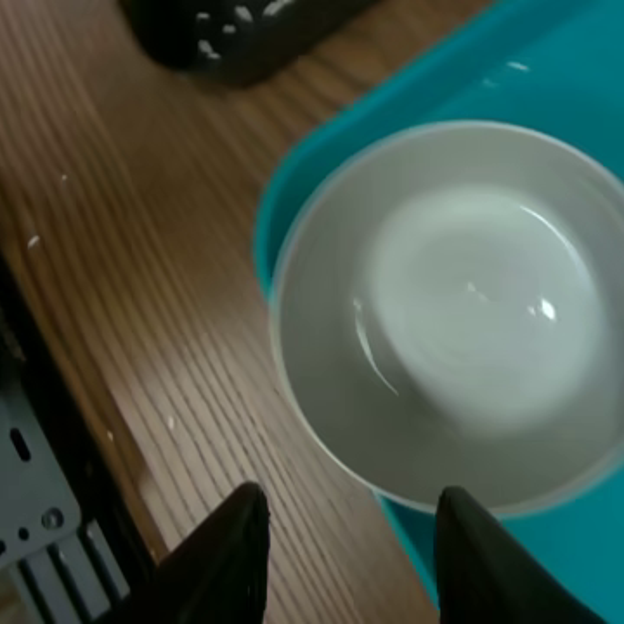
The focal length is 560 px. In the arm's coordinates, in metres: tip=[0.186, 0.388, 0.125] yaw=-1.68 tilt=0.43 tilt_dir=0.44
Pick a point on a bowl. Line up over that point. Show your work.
Bowl: at (479, 300)
Going straight down, the gripper lands at: (427, 380)
Error right in the image ≈ 0.019 m
Error up in the image ≈ 0.031 m
Image right, in the arm's axes = (cos(yaw), sin(yaw)) = (cos(-1.68), sin(-1.68)) = (-0.109, -0.994)
Image up, in the arm's axes = (-sin(yaw), cos(yaw)) = (0.994, -0.109)
Move = error right × image right + error up × image up = 0.019 × (-0.109, -0.994) + 0.031 × (0.994, -0.109) = (0.029, -0.022) m
Goal = tip + move = (0.186, 0.388) + (0.029, -0.022) = (0.215, 0.366) m
Distance to move = √(0.029² + (-0.022)²) = 0.036 m
Already lined up (within 0.02 m)? 0.036 ≥ 0.02, so no
